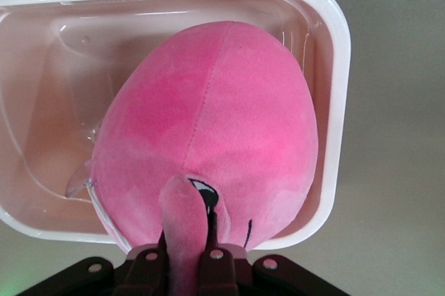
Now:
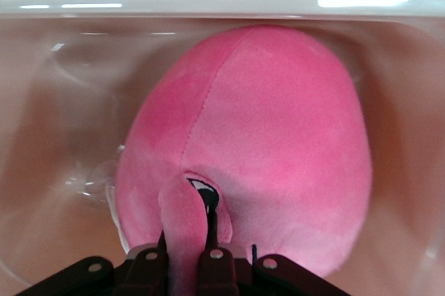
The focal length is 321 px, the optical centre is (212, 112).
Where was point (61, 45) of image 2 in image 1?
[66, 26]
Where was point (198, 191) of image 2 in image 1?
moved
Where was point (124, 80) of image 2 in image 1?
[113, 50]
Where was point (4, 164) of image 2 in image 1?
[32, 113]
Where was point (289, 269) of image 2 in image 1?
on the gripper
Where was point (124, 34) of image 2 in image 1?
[111, 16]
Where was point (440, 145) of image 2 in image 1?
hidden
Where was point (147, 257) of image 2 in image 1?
on the gripper
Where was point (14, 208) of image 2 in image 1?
[40, 146]
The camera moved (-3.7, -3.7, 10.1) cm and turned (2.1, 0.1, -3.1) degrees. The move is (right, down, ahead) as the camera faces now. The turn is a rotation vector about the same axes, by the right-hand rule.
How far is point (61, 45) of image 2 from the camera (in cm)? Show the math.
In image 1: (66, 26)
Lens distortion: small
With the camera's turn undone = (66, 26) rotated by (-2.1, -0.1, 3.1) degrees = (71, 31)
Parallax in y = 31 - 45 = -14 px
Pixels from centre = 31 - 112 = -81 px
Depth = (focal length * move down - pixels from centre * move ahead) / parallax = (321 * (-3.7) - (-81) * 10.1) / (-14) = (-1187.7 - (-818.1)) / (-14) = -369.6 / (-14) = 26.4 cm
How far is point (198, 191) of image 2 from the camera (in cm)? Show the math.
In image 1: it moved, so can't triangulate
Depth by eye: about 14.0 cm
